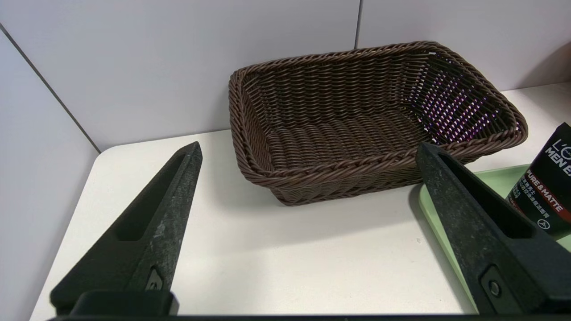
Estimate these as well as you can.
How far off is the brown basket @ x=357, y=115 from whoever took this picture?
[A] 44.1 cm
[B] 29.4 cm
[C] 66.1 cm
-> [A]
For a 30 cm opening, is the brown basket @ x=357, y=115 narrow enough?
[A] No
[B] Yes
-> [B]
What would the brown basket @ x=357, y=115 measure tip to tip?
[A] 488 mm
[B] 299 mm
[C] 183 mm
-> [B]
